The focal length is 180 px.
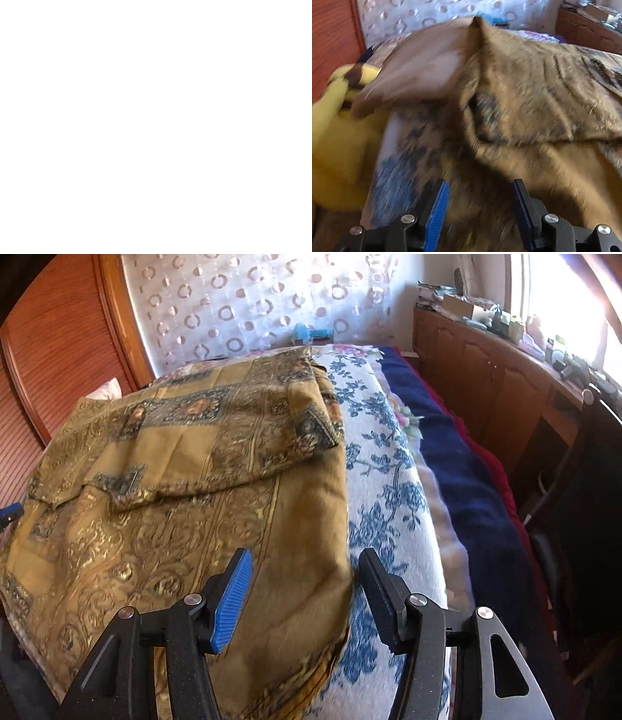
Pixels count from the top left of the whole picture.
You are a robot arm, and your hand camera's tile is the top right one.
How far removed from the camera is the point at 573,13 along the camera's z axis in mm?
1471

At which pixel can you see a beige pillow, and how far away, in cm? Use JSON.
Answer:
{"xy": [423, 65], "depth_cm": 20.6}

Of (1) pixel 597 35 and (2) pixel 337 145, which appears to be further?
(1) pixel 597 35

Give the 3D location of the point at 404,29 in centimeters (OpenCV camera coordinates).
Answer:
(-69.3, -105.9, 169.9)

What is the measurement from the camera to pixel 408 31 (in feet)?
5.651

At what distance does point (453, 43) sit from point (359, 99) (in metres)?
0.144

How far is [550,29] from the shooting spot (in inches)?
74.05

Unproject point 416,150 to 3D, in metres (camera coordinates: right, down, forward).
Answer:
(-0.046, 0.021, 0.156)

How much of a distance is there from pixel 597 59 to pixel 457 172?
1.120 feet

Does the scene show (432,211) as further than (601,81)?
No

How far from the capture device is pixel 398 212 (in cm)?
11.6

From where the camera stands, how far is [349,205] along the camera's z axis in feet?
0.842

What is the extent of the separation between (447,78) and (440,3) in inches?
73.67

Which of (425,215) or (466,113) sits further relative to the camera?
(466,113)

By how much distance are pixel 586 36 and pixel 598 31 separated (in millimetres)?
179

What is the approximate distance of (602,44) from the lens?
1.206m

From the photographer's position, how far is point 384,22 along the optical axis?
1.585 meters

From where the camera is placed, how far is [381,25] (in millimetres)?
1602
